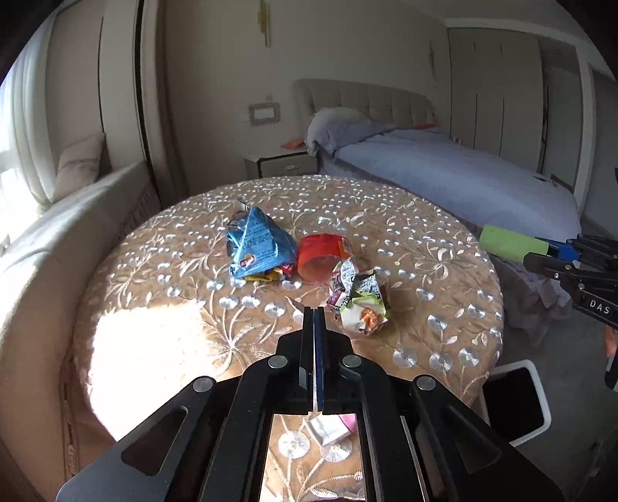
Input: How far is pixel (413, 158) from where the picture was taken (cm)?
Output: Around 111.6 cm.
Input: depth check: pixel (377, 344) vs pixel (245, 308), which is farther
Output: Pixel (245, 308).
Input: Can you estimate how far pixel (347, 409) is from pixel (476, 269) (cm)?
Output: Around 33.0 cm.
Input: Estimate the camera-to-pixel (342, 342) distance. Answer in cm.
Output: Around 9.4 cm.
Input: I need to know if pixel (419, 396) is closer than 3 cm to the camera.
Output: No.
